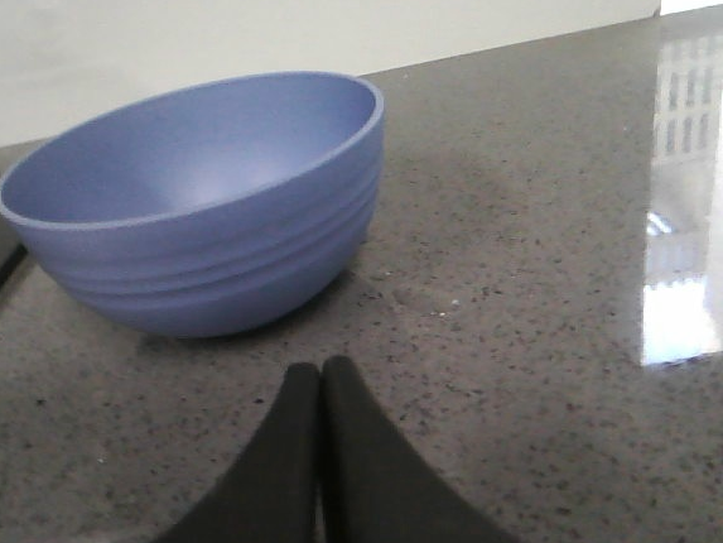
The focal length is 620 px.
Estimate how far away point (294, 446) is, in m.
0.083
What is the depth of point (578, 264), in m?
0.242
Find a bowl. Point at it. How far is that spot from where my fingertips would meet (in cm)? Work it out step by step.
Where the fingertips would meet: pixel (327, 406), depth ≈ 11.7 cm
Bowl: pixel (194, 212), depth ≈ 18.2 cm
Forward = object depth − fingertip depth = 18.2 − 11.7 = 6.5 cm
Right of the fingertips ≈ -3.9 cm
Down from the fingertips ≈ -3.9 cm
Straight-line distance = √(forward² + right² + down²) = √(6.5² + (-3.9)² + (-3.9)²) = 8.5 cm
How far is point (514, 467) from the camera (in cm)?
16.8
